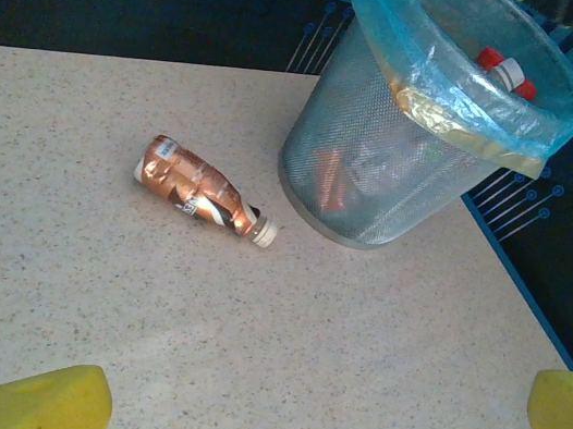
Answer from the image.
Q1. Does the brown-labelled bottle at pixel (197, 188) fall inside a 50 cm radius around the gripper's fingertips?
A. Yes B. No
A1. A

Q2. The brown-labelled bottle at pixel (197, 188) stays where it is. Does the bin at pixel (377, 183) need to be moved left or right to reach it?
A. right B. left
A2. B

